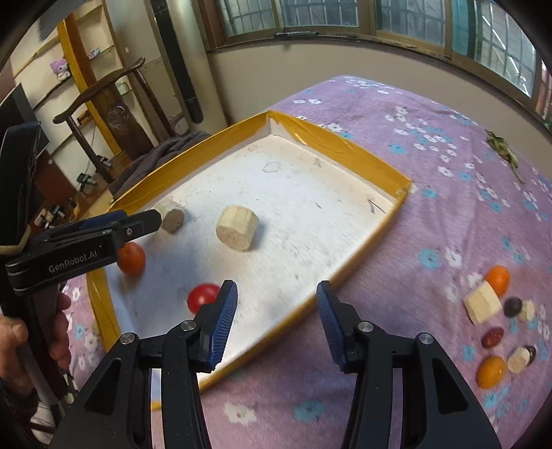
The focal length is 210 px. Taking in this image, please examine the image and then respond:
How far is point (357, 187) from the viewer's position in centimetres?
22.6

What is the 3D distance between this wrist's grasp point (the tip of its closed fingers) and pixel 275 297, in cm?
4.6

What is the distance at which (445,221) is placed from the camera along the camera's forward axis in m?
0.179

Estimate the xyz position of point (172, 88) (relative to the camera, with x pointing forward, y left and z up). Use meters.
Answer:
(1.363, 0.874, 1.215)

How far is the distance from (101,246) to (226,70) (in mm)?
1940

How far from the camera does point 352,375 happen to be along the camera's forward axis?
12.4cm

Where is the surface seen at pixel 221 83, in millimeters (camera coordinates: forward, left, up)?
(1567, 488, 1351)

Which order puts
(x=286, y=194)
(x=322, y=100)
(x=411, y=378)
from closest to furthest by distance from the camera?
1. (x=411, y=378)
2. (x=286, y=194)
3. (x=322, y=100)

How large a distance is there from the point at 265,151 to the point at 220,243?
0.151m

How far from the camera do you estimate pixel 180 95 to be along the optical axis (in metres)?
1.377

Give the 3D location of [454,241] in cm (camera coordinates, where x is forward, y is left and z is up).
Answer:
(16.1, -18.6, -1.2)

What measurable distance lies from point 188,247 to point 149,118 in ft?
5.935

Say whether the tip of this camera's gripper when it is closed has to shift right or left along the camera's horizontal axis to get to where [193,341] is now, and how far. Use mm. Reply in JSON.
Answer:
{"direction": "left", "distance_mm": 32}

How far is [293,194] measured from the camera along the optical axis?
9.12 inches

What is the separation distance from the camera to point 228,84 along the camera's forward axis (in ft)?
5.039

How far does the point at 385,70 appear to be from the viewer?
784 mm

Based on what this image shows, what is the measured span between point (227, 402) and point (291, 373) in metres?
0.057

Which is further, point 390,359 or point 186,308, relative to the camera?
point 186,308

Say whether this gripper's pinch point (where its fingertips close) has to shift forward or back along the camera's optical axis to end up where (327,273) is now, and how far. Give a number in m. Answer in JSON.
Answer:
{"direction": "forward", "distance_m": 0.047}

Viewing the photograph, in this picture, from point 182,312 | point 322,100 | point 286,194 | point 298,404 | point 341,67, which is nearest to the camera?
point 298,404

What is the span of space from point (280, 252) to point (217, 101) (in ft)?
6.178

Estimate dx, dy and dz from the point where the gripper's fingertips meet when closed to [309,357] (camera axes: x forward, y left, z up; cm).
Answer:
(1.0, -2.5, -6.0)

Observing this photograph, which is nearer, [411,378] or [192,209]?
[411,378]

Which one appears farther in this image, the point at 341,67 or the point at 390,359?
the point at 341,67

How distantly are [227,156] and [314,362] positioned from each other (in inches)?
10.73

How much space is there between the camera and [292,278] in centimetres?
17.8

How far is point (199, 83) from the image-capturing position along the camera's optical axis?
4.453 ft
